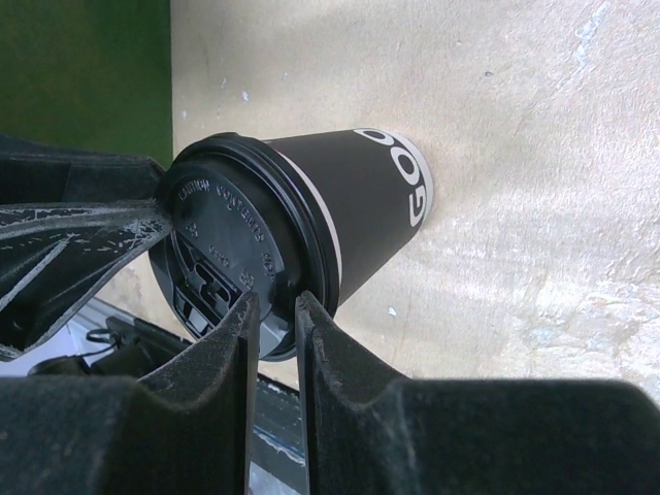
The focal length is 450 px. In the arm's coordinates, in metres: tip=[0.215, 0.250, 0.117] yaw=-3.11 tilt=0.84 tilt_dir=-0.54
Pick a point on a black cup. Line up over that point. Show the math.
Black cup: pixel (297, 210)
Spot straight below the gripper: (278, 299)
Gap right in the picture ≈ 0.000 m
Gap up in the picture ≈ 0.029 m
Picture right, in the arm's axes = (cos(yaw), sin(yaw)) = (cos(-3.11), sin(-3.11)) = (-1.000, -0.032)
Picture up, in the arm's axes = (-sin(yaw), cos(yaw)) = (0.032, -1.000)
Move = gap right × picture right + gap up × picture up = 0.000 × (-1.000, -0.032) + 0.029 × (0.032, -1.000) = (0.001, -0.029) m
Goal = tip + move = (0.215, 0.250) + (0.001, -0.029) = (0.216, 0.221) m
Distance to move = √(0.001² + (-0.029)²) = 0.029 m
Lined up before the move (within 0.02 m)? 0.029 ≥ 0.02, so no
